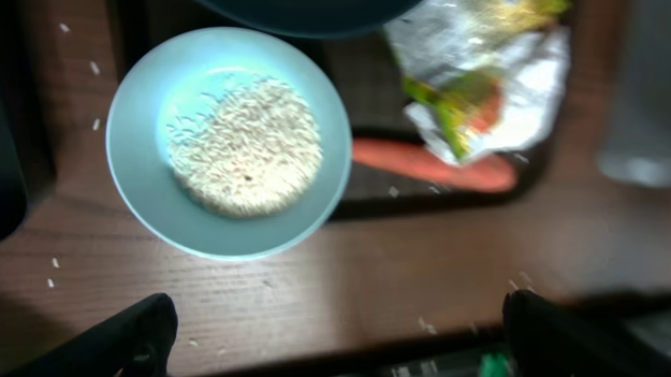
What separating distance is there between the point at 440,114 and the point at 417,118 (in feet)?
0.084

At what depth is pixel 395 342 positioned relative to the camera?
0.298 metres

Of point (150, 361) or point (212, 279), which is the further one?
point (212, 279)

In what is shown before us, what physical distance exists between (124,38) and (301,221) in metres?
0.140

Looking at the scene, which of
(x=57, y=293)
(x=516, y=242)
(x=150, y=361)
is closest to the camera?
(x=150, y=361)

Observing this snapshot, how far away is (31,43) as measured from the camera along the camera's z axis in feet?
0.596

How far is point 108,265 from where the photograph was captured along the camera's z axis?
0.732ft

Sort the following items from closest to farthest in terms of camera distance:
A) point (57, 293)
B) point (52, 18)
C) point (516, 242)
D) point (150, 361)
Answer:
point (150, 361)
point (52, 18)
point (57, 293)
point (516, 242)

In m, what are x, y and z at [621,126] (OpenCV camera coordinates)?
(0.239, -0.052, 0.285)

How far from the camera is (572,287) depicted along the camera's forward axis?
334mm

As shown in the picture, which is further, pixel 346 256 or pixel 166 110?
pixel 346 256

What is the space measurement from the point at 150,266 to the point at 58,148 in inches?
3.47

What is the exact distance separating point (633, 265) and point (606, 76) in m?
0.203

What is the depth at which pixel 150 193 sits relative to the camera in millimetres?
191

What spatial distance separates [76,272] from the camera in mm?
220

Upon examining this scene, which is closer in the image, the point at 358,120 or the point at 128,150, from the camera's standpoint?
the point at 128,150

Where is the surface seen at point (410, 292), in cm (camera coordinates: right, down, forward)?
(6.2, 8.6, 28.7)

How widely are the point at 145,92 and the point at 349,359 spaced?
247 mm

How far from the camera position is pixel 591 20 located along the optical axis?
259mm

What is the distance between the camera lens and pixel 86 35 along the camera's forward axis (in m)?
0.186

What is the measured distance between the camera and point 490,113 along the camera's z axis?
0.212 meters

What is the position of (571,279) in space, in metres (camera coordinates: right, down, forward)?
(0.228, 0.088, 0.331)

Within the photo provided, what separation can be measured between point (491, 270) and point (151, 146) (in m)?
0.278
